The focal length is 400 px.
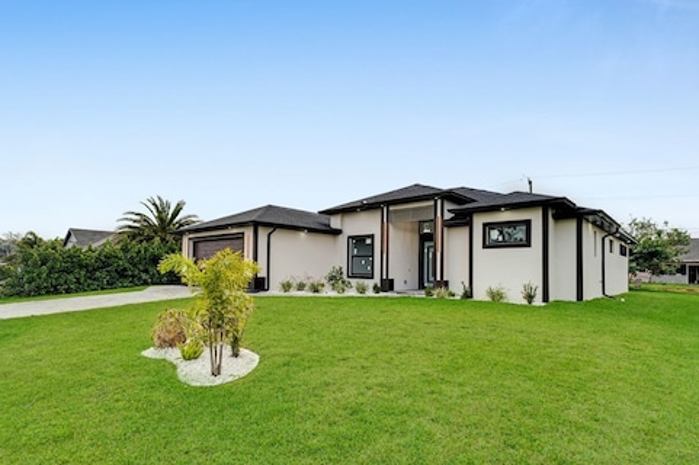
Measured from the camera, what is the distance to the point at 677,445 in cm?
397

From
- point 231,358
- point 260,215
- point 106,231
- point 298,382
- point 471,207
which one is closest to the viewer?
point 298,382

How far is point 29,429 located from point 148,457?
5.35 feet

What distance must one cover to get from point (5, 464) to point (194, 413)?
173 centimetres

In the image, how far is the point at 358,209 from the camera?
1801cm

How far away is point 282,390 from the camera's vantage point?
4.91 m

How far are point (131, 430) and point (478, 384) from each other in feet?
13.4

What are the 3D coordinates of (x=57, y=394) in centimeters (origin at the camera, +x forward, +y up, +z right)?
(480, -210, -378)

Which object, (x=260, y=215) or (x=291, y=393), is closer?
(x=291, y=393)

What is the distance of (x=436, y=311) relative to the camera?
10.2 meters

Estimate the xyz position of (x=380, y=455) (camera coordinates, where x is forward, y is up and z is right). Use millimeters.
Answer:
(3565, -2023, 267)

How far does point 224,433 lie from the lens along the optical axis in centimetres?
392

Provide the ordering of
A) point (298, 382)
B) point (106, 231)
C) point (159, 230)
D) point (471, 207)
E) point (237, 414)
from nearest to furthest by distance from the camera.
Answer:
1. point (237, 414)
2. point (298, 382)
3. point (471, 207)
4. point (159, 230)
5. point (106, 231)

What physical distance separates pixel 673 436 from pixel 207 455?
452 centimetres

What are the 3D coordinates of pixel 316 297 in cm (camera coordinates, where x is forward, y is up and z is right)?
(1333, -220, -115)

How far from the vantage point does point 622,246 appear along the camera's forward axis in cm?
2206

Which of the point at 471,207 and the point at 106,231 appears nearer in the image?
the point at 471,207

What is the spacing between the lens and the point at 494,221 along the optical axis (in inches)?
547

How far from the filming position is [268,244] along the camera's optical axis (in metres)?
16.7

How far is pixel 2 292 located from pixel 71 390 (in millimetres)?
15132

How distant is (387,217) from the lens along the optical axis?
55.0 feet

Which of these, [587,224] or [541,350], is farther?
[587,224]

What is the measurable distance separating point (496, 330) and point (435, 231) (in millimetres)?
7421
